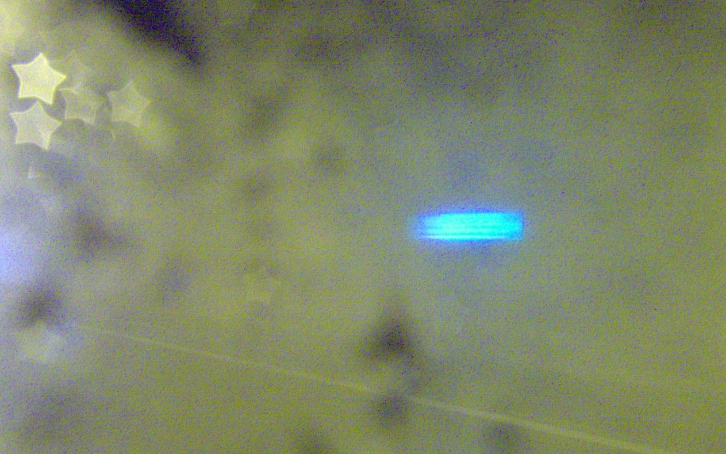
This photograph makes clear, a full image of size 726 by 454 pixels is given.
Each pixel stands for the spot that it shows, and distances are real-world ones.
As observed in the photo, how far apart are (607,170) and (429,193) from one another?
1883mm

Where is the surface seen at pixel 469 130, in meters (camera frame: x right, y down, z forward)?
(1.16, -1.05, 6.54)

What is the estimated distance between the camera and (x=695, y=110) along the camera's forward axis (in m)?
5.34

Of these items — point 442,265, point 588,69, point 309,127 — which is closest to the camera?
point 588,69

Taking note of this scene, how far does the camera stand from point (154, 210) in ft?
32.6

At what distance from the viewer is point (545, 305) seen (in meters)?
5.98

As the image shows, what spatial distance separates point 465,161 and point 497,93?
0.78m

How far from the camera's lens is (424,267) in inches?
268

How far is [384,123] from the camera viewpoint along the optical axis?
7.11m

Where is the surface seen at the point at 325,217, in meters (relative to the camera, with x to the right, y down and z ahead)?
(-0.53, -0.13, 7.73)

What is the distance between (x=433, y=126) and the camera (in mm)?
6696

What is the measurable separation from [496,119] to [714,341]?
2778 mm

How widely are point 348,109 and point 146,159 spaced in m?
4.56

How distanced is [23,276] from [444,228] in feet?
35.9

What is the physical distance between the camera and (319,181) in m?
7.77

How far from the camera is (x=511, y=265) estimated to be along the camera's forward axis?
6228 mm

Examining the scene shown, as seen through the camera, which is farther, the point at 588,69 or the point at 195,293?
the point at 195,293

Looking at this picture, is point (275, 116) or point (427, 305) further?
point (275, 116)

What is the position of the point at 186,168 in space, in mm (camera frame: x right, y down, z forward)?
(-2984, -968, 9407)

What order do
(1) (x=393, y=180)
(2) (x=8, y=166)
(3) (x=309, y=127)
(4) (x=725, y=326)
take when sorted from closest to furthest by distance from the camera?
(4) (x=725, y=326) < (1) (x=393, y=180) < (3) (x=309, y=127) < (2) (x=8, y=166)

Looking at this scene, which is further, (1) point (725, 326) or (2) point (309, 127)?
(2) point (309, 127)

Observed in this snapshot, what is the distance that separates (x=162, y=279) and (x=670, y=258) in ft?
24.6

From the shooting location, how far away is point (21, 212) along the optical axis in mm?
13060
